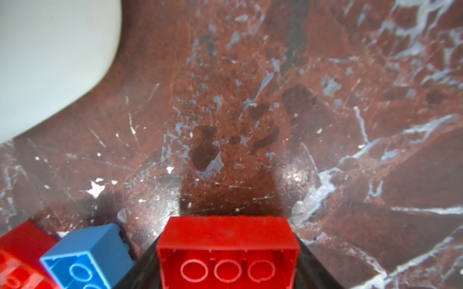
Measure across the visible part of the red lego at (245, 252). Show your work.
Physical span ≈ 6.4 cm
Edges: (157, 252), (299, 252)
Apparent span = 299 − 157 = 142 px
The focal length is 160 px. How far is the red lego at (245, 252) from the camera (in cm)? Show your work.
Depth = focal length × physical span / apparent span = 160 × 6.4 / 142 = 7.2 cm
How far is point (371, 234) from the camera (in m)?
0.10
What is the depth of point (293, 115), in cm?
8.2
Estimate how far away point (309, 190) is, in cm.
9.4
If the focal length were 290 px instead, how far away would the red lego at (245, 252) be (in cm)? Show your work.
Depth = focal length × physical span / apparent span = 290 × 6.4 / 142 = 13.1 cm
